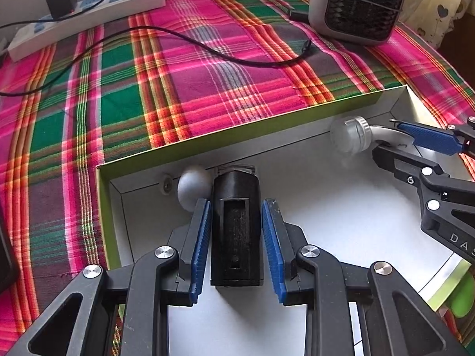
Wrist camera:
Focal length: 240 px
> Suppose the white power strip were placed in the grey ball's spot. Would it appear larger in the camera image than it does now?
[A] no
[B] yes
B
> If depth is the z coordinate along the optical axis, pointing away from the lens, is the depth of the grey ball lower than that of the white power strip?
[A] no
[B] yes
B
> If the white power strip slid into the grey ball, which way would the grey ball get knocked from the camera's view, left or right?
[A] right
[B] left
A
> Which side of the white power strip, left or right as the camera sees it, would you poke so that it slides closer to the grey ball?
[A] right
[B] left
B
